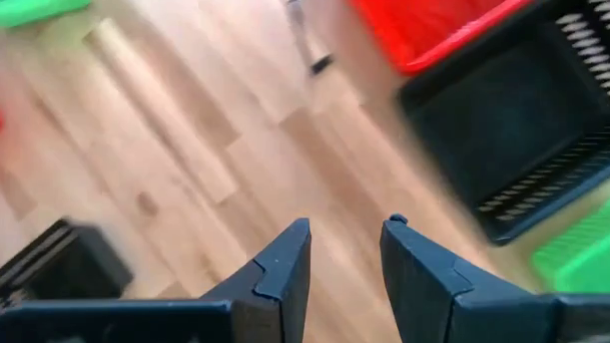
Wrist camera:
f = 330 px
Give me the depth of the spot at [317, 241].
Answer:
Around 405 millimetres
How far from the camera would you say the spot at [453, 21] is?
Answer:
Around 393 millimetres
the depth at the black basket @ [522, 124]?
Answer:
Around 386 millimetres
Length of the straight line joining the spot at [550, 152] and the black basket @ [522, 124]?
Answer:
Around 48 millimetres
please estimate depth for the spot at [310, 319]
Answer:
Around 404 millimetres
